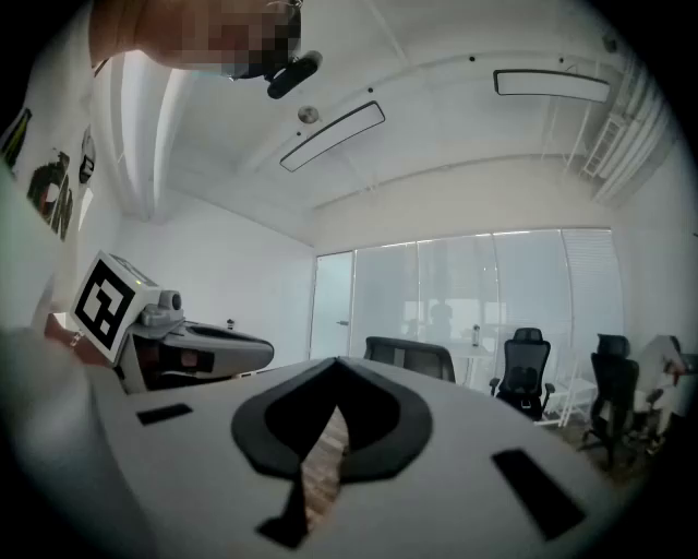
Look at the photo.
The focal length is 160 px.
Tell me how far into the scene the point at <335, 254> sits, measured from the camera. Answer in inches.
131.4 inches
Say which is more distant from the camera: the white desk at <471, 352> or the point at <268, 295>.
the point at <268, 295>
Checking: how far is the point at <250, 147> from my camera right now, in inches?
71.1 inches
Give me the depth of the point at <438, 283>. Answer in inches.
84.5 inches
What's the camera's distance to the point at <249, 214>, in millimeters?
2503 millimeters
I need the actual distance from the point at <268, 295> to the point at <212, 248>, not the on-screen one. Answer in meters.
1.183 meters
